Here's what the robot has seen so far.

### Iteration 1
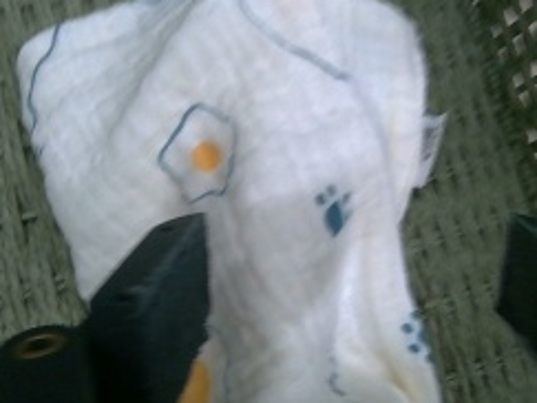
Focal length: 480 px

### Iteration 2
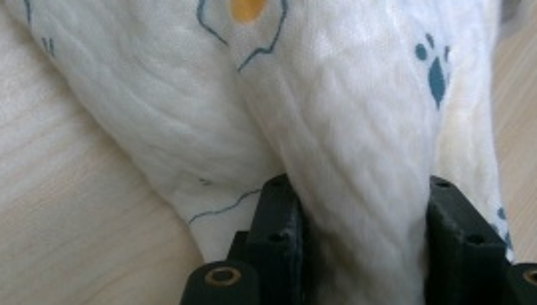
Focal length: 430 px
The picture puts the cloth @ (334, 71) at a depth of 8.8 centimetres.
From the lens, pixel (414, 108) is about 8.8 centimetres away.
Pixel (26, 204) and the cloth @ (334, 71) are 8.6 centimetres apart.
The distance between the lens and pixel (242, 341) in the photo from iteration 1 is 12.7 centimetres.
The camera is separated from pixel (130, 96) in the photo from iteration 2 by 10.2 centimetres.
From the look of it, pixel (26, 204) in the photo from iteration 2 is 11.7 centimetres from the camera.
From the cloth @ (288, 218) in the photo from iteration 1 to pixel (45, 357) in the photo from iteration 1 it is 7.9 centimetres.
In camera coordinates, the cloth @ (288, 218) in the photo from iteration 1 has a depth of 13.2 centimetres.
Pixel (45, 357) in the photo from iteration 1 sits 6.3 centimetres from the camera.
